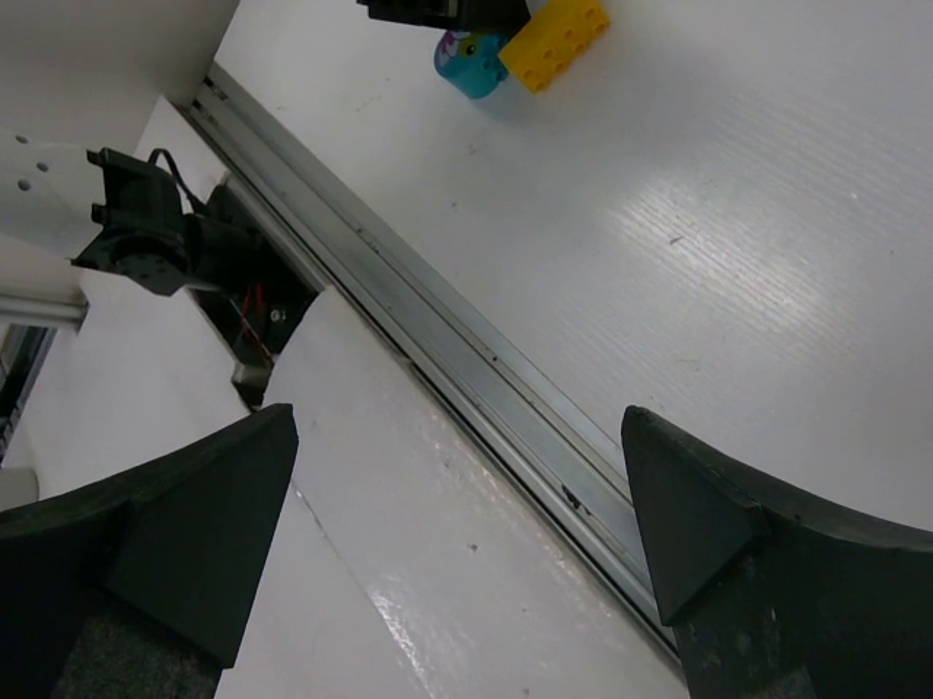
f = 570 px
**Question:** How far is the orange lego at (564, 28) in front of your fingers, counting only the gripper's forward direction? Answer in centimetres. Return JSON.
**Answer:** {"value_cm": 28.2}

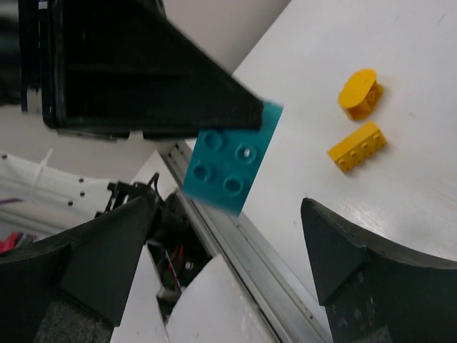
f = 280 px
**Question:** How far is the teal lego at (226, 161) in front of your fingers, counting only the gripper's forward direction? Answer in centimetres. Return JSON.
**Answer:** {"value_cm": 0.7}

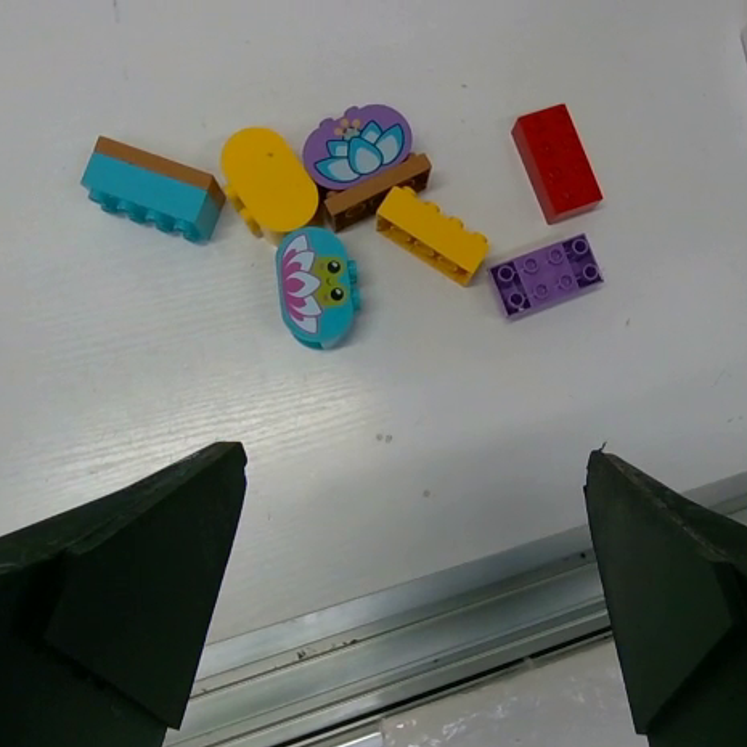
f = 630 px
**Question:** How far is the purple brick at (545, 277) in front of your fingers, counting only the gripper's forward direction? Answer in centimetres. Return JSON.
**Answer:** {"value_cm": 20.2}

